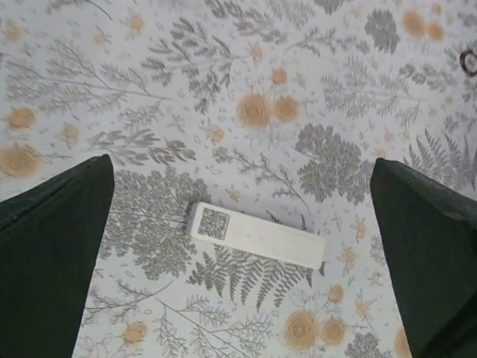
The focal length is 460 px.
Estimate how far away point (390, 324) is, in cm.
52.8
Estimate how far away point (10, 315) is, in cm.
8.5
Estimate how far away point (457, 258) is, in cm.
9.3
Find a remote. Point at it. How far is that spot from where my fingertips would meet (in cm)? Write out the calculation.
Where the fingertips would meet: at (243, 170), depth ~ 14.9 cm
Remote: at (224, 227), depth ~ 44.7 cm
Forward = object depth - fingertip depth = 44.7 - 14.9 = 29.8 cm
Right of the fingertips ~ -2.3 cm
Down from the fingertips ~ 9.3 cm
Total distance = sqrt(forward**2 + right**2 + down**2) = sqrt(29.8**2 + (-2.3)**2 + 9.3**2) = 31.3 cm
